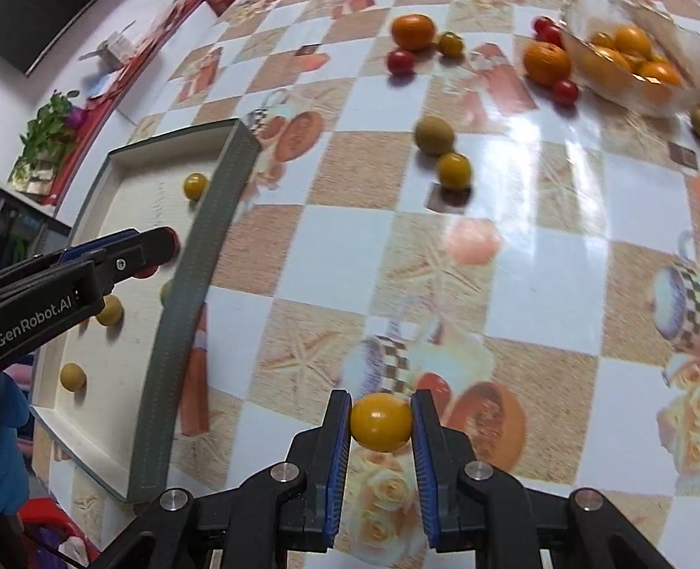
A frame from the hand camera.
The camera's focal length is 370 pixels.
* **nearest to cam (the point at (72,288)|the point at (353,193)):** The point at (72,288).
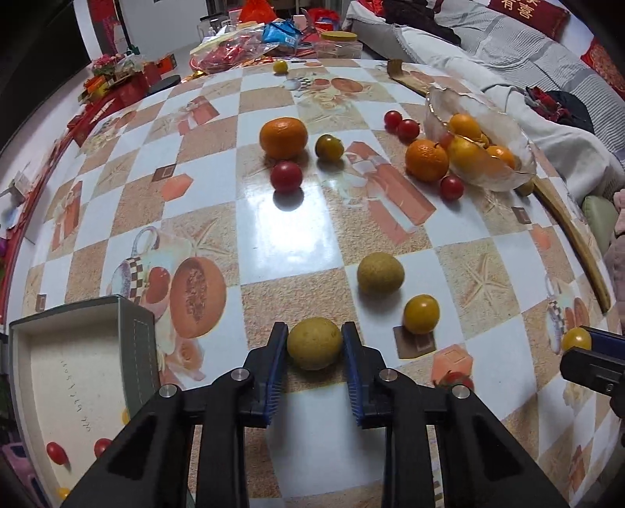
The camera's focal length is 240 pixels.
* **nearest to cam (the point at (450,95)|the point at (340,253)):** The point at (340,253).
